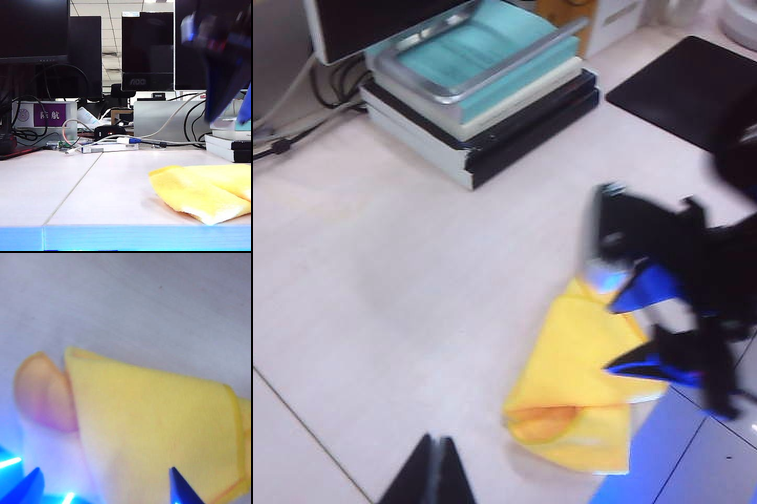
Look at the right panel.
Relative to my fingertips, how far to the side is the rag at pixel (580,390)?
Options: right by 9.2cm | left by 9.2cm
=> right by 9.2cm
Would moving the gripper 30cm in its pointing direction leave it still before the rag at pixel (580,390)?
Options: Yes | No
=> No
